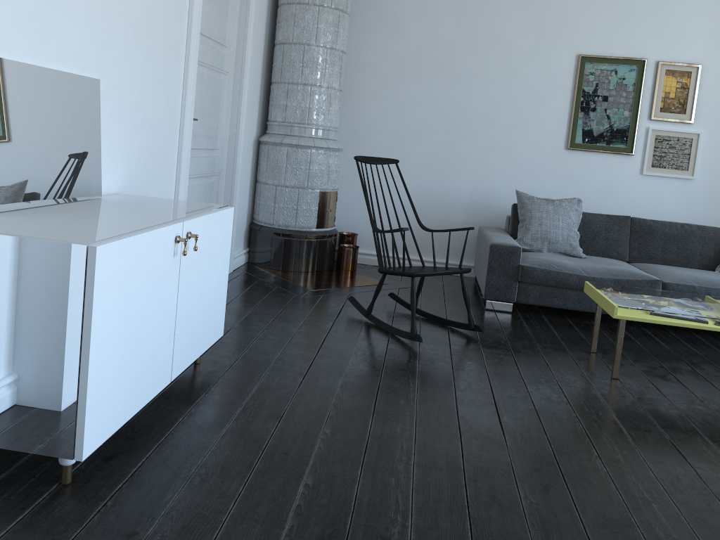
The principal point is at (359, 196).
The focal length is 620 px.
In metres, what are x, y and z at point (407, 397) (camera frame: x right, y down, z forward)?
(0.21, 0.88, 2.71)

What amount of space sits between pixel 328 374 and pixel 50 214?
5138 millimetres

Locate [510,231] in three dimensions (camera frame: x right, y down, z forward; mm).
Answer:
(1238, 291, 5081)

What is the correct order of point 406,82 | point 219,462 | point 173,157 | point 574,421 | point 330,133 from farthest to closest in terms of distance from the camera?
point 406,82
point 330,133
point 173,157
point 574,421
point 219,462

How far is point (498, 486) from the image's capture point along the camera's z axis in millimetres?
2054

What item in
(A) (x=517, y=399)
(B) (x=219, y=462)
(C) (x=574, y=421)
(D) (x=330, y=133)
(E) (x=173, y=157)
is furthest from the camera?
(D) (x=330, y=133)

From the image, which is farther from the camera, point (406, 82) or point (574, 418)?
point (406, 82)

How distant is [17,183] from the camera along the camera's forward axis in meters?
2.12

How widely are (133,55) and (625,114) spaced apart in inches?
161

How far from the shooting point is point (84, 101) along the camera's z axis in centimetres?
251

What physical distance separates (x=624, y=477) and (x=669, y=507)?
0.19 meters

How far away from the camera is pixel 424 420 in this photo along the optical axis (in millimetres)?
2499

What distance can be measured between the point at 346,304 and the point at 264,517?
2.41 metres

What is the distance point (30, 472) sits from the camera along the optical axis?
186 cm

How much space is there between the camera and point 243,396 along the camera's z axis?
2.55 metres

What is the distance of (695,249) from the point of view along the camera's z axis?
4886 millimetres

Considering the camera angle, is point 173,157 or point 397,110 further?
point 397,110

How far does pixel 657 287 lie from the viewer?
4.22 metres

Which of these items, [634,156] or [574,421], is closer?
[574,421]

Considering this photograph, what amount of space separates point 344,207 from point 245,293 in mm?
1672

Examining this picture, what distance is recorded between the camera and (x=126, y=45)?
9.33ft

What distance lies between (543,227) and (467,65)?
1.61 m

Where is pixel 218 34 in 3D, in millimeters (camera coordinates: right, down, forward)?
(-948, -1079, 4141)
